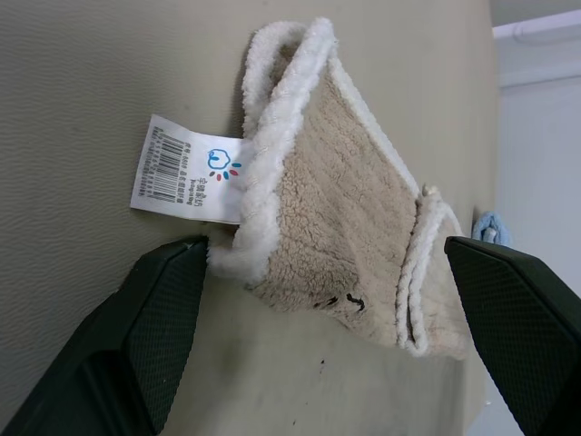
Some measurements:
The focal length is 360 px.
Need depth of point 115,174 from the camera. 8.6 cm.
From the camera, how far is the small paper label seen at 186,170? 9.7 cm.
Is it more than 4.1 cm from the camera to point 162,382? Yes.
